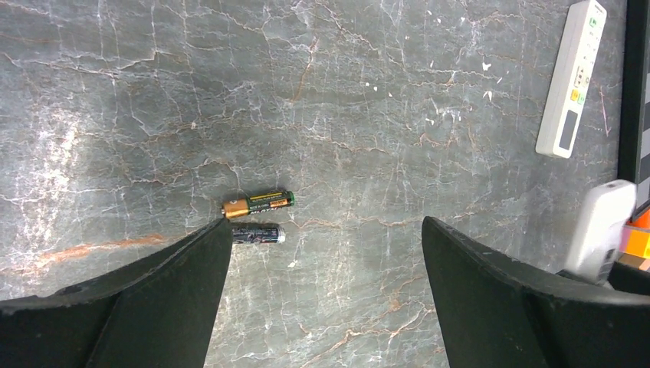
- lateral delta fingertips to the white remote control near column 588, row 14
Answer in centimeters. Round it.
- 25 cm right
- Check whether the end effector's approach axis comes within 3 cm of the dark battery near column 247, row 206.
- no
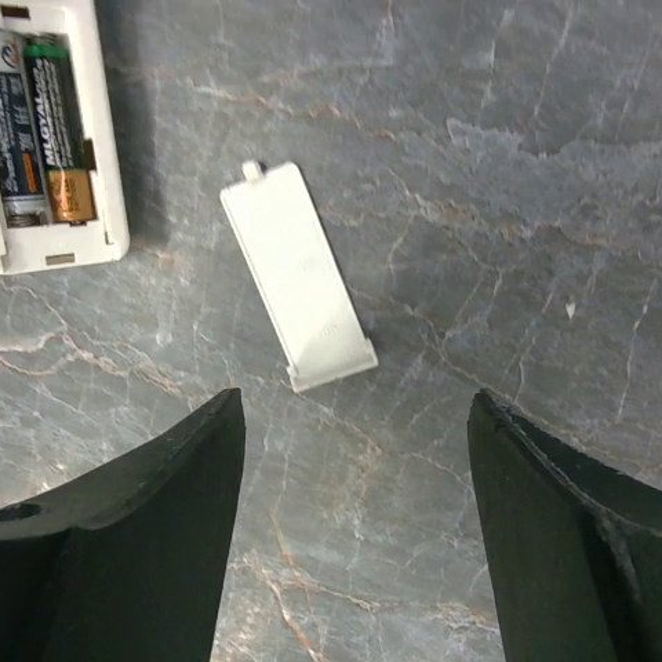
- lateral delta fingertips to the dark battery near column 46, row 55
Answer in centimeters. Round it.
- 8 cm left
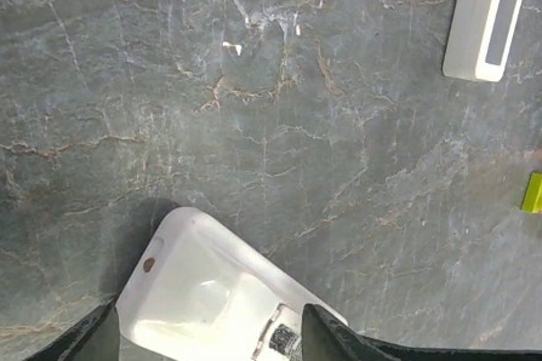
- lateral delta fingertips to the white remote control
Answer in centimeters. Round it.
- 13 cm right
